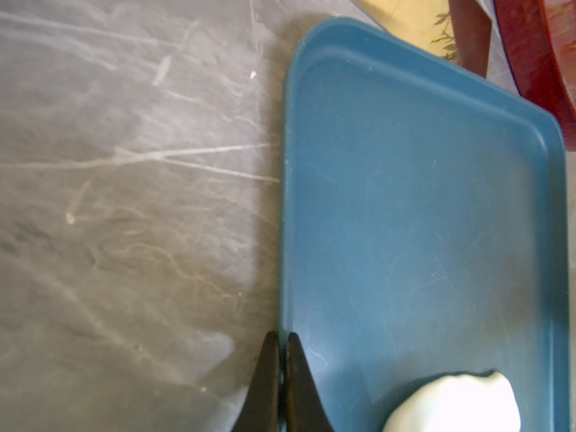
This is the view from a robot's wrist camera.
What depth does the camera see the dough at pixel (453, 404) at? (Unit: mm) 141 mm.
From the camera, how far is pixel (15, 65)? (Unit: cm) 6.3 cm.
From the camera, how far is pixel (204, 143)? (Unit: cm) 8.7 cm.
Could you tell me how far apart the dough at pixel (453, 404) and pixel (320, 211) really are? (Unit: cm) 13.0 cm.
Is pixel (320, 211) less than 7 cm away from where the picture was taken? Nope.
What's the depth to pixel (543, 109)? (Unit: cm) 19.8 cm.
